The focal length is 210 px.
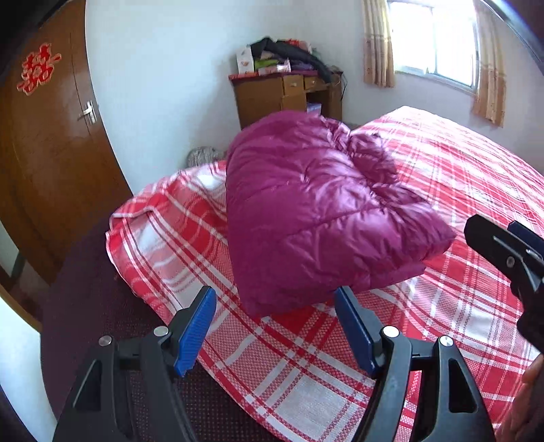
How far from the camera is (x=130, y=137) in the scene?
3.568 ft

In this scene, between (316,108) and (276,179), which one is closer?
(276,179)

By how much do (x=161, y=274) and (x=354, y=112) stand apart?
2.550 m

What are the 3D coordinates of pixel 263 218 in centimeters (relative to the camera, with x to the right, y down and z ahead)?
(-0.9, -1.1, 17.8)

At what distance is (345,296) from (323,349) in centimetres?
8.4

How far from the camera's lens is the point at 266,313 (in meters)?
0.168

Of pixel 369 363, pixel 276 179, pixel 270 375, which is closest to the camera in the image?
pixel 369 363

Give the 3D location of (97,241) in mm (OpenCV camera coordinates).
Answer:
(-339, 18, 292)

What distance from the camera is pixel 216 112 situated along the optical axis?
60.27 inches

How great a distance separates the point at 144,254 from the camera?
10.34 inches

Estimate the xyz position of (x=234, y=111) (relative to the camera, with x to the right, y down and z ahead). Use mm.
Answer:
(-359, -1106, 1655)

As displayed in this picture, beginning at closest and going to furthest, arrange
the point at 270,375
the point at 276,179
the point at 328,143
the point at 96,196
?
1. the point at 270,375
2. the point at 276,179
3. the point at 328,143
4. the point at 96,196

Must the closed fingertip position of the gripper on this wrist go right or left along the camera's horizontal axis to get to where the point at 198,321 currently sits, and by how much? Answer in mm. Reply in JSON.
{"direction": "left", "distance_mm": 35}

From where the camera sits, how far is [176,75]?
1.102m

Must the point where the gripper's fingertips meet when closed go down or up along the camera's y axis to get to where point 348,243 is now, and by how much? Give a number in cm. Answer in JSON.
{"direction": "up", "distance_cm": 2.6}

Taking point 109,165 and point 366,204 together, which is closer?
point 366,204

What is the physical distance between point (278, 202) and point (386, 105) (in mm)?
2388

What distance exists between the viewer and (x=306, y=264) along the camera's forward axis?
0.493 ft

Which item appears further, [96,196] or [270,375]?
[96,196]

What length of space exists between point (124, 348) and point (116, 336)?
0.186m

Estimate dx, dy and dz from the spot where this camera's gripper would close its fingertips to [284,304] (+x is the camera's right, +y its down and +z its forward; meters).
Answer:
(0.009, 0.022, 0.027)

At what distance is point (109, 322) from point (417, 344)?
305 millimetres

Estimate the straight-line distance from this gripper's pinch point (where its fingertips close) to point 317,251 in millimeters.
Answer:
43

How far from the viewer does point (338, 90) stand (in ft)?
6.035

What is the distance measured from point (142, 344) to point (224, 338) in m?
0.123

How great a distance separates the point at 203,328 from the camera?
0.296 feet

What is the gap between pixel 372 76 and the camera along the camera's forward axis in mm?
1525
